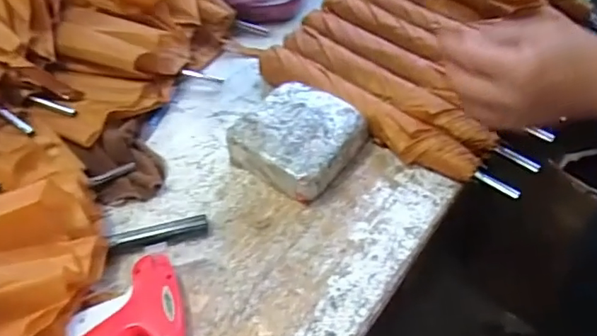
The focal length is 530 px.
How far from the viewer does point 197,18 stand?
70.5 centimetres

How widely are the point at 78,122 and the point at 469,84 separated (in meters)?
0.434

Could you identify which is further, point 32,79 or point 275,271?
point 32,79

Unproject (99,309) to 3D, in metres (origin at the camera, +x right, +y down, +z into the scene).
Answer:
(-0.191, 0.135, 0.504)

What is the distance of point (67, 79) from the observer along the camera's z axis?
65.4 centimetres

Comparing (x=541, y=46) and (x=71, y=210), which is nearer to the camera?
(x=541, y=46)

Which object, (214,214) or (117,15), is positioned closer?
(214,214)

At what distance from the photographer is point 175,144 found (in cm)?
64.3

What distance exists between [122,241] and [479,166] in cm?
38.1

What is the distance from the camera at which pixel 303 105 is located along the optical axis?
1.967 feet

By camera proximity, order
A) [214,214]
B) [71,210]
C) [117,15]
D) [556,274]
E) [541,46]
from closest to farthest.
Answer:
[541,46] < [71,210] < [214,214] < [117,15] < [556,274]

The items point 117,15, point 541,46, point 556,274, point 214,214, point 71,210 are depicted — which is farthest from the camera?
point 556,274

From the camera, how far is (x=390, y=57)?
66.5cm

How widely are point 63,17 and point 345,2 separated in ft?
1.190

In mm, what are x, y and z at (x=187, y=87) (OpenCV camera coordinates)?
(-147, -106, 700)

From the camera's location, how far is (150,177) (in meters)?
0.598

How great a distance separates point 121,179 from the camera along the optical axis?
59.6 cm

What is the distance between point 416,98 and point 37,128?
436mm

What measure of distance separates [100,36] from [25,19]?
0.274 ft

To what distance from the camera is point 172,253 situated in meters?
0.541

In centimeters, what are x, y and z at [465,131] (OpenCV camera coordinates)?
(19.0, -4.1, 59.8)

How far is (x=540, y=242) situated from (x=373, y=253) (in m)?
0.710

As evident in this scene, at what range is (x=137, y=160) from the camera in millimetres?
606
